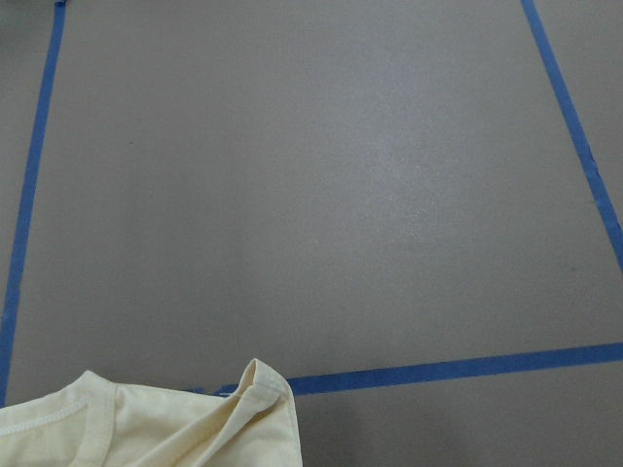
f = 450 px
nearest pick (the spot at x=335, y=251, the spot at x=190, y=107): spot at x=335, y=251
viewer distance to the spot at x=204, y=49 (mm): 372
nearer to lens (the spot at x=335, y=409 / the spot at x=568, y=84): spot at x=335, y=409
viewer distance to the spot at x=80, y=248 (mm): 308
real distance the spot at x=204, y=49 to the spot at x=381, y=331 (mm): 268
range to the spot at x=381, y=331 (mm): 275
